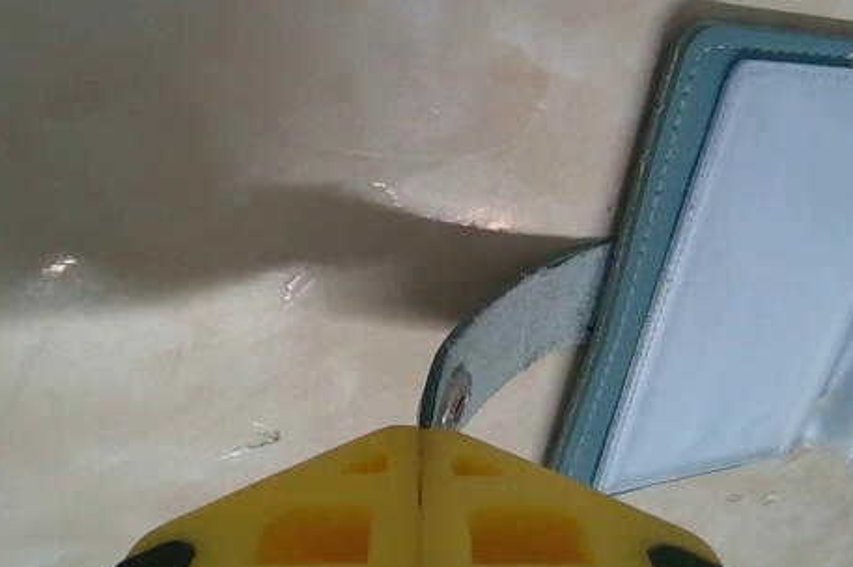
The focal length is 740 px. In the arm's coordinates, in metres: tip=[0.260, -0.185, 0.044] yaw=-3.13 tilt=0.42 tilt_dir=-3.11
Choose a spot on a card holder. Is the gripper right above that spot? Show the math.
Card holder: at (835, 303)
Spot straight below the gripper: (339, 328)
Gap right in the picture ≈ 0.107 m
Gap up in the picture ≈ -0.016 m (measured parallel to the ground, though from here the point appears above the landing spot)
Picture right, in the arm's axes = (cos(yaw), sin(yaw)) = (cos(-3.13), sin(-3.13)) = (-1.000, -0.012)
Picture up, in the arm's axes = (-sin(yaw), cos(yaw)) = (0.012, -1.000)
Move = gap right × picture right + gap up × picture up = 0.107 × (-1.000, -0.012) + (-0.016) × (0.012, -1.000) = (-0.107, 0.015) m
New position = tip + move = (0.260, -0.185) + (-0.107, 0.015) = (0.153, -0.170) m
Distance to move = √((-0.107)² + 0.015²) = 0.108 m
Lined up (within 0.02 m)? 0.108 ≥ 0.02, so no
